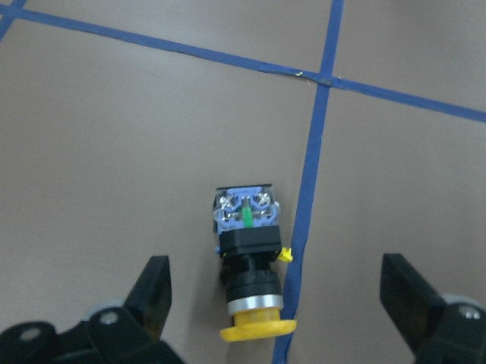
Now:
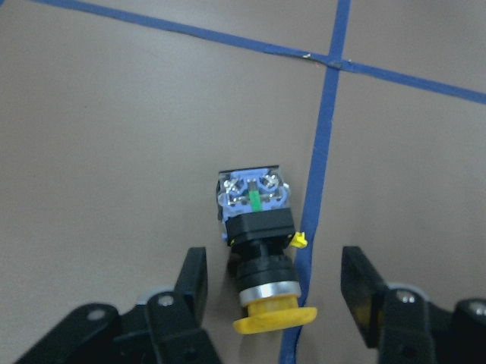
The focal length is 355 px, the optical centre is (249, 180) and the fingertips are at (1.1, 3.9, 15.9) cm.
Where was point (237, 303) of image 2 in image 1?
[225, 312]
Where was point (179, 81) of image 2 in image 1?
[178, 100]
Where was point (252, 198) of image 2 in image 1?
[245, 214]
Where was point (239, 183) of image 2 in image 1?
[234, 199]
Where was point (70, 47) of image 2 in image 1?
[74, 67]
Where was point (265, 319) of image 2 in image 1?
[247, 329]
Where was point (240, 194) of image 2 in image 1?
[234, 210]
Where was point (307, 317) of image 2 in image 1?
[285, 329]
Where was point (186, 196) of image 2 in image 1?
[184, 209]
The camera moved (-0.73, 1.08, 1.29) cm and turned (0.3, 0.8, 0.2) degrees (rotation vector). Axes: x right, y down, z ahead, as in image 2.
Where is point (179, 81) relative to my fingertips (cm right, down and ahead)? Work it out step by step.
In image 1: (178, 100)
Lens distortion: small
Corrected for the turn = (178, 100) rotated by (-0.3, -0.8, -0.2) degrees = (173, 102)
Disparity in y = 102 - 81 = 21 px
Pixels from centre = 102 - 180 = -78 px
Depth = (focal length × move down - pixels from centre × move ahead) / disparity = (355 × 1.08 - (-78) × 1.29) / 21 = (383.4 - (-100.62)) / 21 = 484.02 / 21 = 23.0 cm
Right of the camera = (x - centre x) × depth / focal length = (179 - 249) × 23.0 / 355 = -4.5 cm
Down from the camera = (y - centre y) × depth / focal length = (81 - 180) × 23.0 / 355 = -6.4 cm
From the fingertips = (right, down, depth) - fingertips = (-4.5, -6.4, 23.0) - (1.1, 3.9, 15.9) = (-5.6, -10.3, 7.1) cm
If I closed now, would that point be between the fingertips? no
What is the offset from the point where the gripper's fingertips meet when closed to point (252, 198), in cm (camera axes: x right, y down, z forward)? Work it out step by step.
In image 1: (245, 214)
Lens distortion: small
Corrected for the turn = (245, 214) rotated by (-0.3, -0.8, -0.2) degrees = (240, 216)
Disparity in y = 216 - 198 = 18 px
Pixels from centre = 216 - 180 = 36 px
Depth = (focal length × move down - pixels from centre × move ahead) / disparity = (355 × 1.08 - 36 × 1.29) / 18 = (383.4 - 46.44) / 18 = 336.96 / 18 = 18.7 cm
Right of the camera = (x - centre x) × depth / focal length = (252 - 249) × 18.7 / 355 = 0.2 cm
Down from the camera = (y - centre y) × depth / focal length = (198 - 180) × 18.7 / 355 = 0.9 cm
From the fingertips = (right, down, depth) - fingertips = (0.2, 0.9, 18.7) - (1.1, 3.9, 15.9) = (-0.9, -3.0, 2.8) cm
If I closed now, would that point be between the fingertips? no
